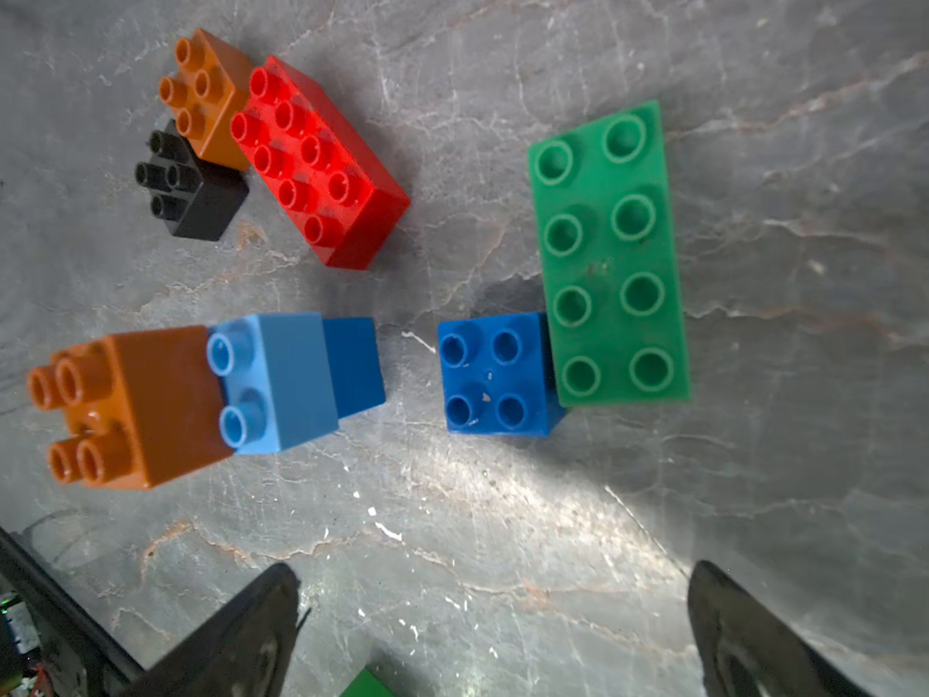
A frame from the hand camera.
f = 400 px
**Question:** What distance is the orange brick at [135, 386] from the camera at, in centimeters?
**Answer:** Approx. 8.5 cm.

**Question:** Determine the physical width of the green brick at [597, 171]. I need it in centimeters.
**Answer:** Approx. 3.1 cm.

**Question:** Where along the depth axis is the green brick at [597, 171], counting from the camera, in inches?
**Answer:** Approx. 3.7 in.

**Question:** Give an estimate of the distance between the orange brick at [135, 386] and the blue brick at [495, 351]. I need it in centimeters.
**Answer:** Approx. 8.0 cm.

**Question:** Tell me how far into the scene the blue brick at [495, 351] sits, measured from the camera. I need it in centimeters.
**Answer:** Approx. 10.8 cm.

